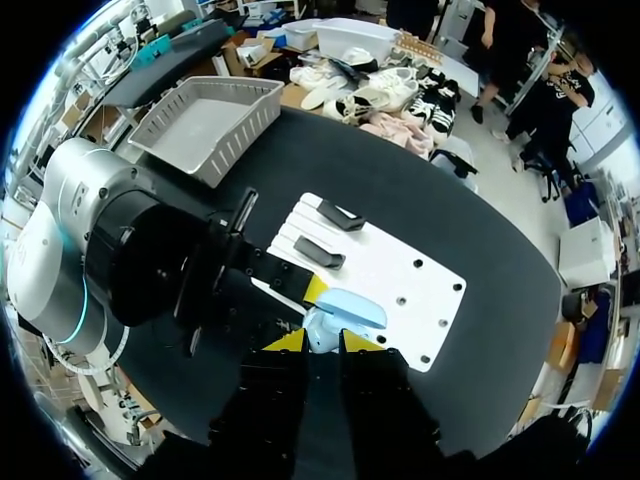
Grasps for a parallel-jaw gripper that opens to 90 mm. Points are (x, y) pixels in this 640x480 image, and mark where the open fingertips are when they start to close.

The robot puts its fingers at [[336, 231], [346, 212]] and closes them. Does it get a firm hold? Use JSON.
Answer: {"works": true}

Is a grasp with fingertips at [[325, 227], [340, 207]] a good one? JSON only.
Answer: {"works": true}

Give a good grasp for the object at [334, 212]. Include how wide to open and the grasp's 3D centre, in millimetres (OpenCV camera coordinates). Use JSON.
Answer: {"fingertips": [[332, 233], [346, 209]], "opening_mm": 42, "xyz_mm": [21, -43, 298]}

